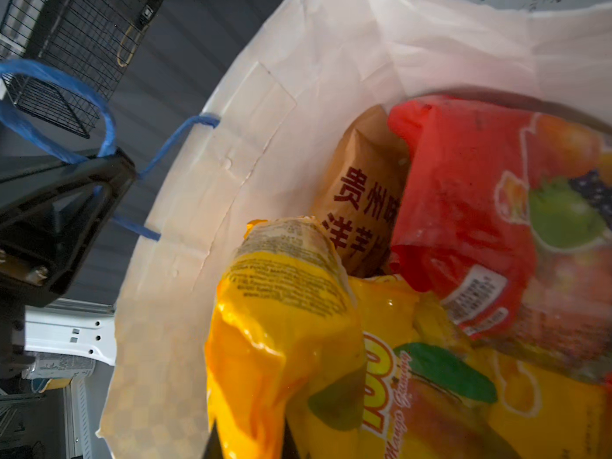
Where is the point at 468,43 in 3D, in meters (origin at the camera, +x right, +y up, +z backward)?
(0.069, 0.077, -0.147)

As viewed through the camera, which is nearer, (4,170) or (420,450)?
(4,170)

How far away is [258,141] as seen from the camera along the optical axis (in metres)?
0.184

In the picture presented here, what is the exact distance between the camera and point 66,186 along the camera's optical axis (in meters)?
0.113

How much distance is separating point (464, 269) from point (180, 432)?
0.183 meters

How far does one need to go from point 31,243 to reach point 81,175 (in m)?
0.044

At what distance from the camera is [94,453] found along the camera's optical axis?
1.839 ft

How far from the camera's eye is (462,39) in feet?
0.477

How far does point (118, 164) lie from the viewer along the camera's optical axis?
0.397 ft

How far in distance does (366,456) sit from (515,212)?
5.56 inches

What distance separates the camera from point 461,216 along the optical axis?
0.148m

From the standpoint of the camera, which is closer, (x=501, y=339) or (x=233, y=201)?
(x=501, y=339)

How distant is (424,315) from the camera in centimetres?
19.1

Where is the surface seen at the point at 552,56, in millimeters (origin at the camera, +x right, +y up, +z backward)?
(91, 62, -133)

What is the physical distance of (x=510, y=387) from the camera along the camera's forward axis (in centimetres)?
19.2

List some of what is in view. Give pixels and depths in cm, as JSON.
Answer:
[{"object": "red fruit packet", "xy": [483, 233], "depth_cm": 14.8}]

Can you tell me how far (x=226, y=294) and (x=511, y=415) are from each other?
7.57 inches
